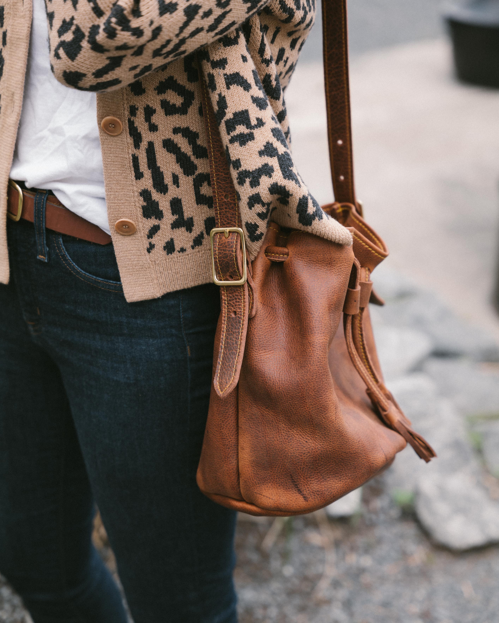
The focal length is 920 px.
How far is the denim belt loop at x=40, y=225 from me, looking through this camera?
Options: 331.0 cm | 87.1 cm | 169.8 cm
87.1 cm
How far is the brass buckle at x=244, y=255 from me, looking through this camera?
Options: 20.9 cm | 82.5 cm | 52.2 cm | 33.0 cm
82.5 cm
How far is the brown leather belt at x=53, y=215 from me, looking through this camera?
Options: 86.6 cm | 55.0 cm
86.6 cm
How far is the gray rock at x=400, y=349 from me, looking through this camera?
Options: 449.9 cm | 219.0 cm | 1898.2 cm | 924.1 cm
219.0 cm
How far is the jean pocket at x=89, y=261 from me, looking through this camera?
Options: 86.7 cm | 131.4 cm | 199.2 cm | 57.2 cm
86.7 cm
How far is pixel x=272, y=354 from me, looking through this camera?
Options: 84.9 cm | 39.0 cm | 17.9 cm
84.9 cm
